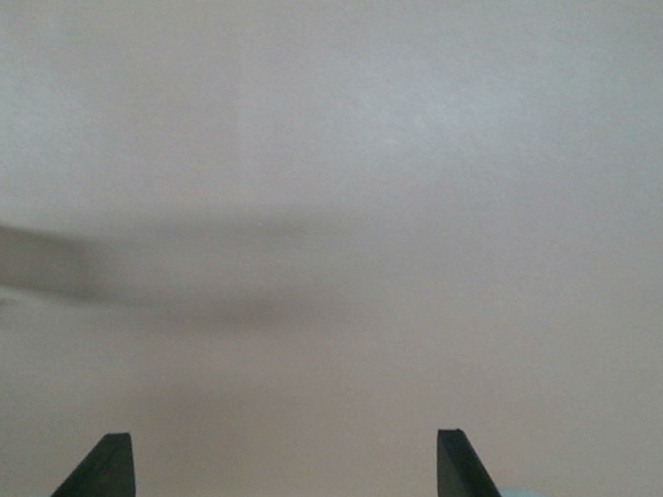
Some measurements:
How far into the scene is the surface at (361, 259), counting from the camera?
601 mm.
What's the distance from my viewpoint to the surface at (426, 292)?
607 mm.
How far into the scene is the surface at (105, 36), counting from the camera?
562 mm.
Give the depth of the surface at (370, 276) relative to the camera.
604 mm.
Can you tell how far the surface at (120, 121) is from the camera?
578 mm.
If you stretched a string from the surface at (113, 80) straight to the surface at (627, 21), how long would it be?
562 mm.
Give me the direct distance from the surface at (370, 276) to the surface at (361, 259).
23 mm.
